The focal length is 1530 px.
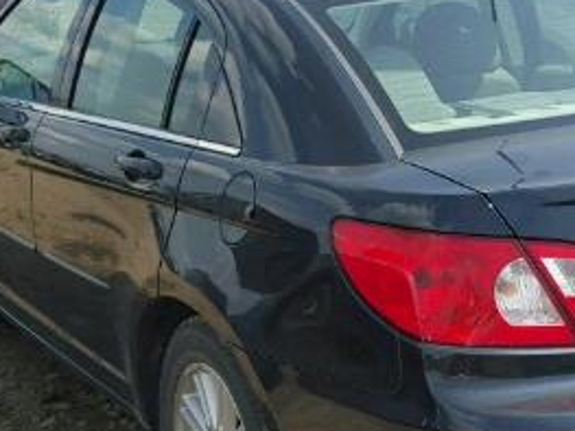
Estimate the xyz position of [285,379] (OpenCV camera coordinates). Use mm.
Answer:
(-5, 339, 3162)

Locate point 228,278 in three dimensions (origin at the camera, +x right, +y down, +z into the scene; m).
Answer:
(-0.13, 0.14, 3.37)

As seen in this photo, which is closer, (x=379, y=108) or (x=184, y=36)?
(x=379, y=108)

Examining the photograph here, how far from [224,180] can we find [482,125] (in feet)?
1.96

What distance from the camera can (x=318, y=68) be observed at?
11.1ft

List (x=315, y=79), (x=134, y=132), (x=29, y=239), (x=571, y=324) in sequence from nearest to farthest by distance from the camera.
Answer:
1. (x=571, y=324)
2. (x=315, y=79)
3. (x=134, y=132)
4. (x=29, y=239)

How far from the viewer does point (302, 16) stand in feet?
11.7

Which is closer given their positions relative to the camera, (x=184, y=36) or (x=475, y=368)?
(x=475, y=368)

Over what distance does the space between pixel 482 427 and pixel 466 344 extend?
16 centimetres

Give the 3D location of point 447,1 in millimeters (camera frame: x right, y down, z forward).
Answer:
(387, -519, 3710)

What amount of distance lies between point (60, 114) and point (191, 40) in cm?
79

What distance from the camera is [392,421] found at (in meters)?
2.89

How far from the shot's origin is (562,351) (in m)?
2.80

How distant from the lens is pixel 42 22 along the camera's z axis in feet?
16.5

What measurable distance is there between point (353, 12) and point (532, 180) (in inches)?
34.1

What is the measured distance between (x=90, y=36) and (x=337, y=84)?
136cm

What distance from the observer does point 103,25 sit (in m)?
4.43

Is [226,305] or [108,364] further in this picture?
[108,364]

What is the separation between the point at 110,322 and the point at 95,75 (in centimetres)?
74

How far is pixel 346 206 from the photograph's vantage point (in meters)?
3.04

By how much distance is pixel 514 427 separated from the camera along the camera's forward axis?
2.75m

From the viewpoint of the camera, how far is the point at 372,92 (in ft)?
10.9

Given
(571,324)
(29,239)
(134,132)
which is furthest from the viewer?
(29,239)
